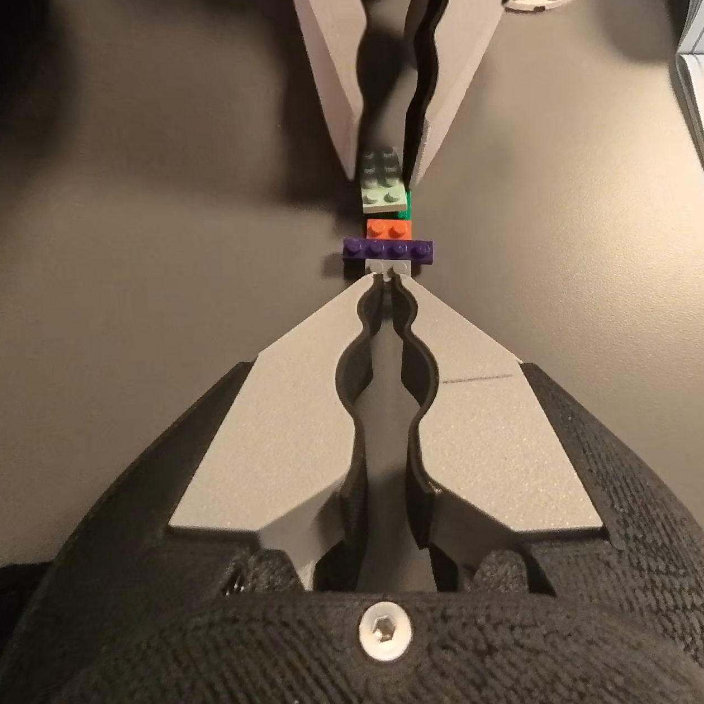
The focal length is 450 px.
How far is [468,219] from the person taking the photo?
16.6 cm

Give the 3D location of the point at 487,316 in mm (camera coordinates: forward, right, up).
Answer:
(156, 50, 14)

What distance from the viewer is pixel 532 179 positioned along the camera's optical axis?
0.17 meters

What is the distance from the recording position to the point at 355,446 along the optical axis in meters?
0.08

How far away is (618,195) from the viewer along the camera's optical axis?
165mm

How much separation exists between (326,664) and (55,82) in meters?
0.24

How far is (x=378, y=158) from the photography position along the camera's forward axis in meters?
0.17

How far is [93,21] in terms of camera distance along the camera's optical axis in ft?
0.66

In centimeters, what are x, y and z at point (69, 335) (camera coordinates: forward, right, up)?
(16.3, -9.5, 0.7)

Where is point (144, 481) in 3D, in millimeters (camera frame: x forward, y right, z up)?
(77, -32, -20)

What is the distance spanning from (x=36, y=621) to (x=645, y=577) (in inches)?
3.01

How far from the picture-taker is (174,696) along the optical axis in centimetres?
5.0

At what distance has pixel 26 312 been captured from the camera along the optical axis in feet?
0.54

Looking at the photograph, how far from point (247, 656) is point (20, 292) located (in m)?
0.17

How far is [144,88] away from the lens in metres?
0.19

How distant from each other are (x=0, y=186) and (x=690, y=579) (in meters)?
0.23
